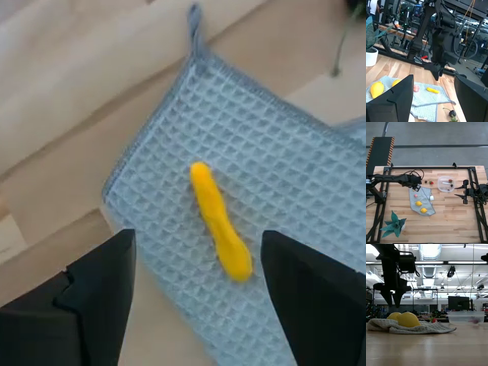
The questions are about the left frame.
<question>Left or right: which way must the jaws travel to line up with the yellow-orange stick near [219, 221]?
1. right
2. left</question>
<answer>1. right</answer>
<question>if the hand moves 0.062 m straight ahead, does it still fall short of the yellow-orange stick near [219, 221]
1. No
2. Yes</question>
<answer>2. Yes</answer>
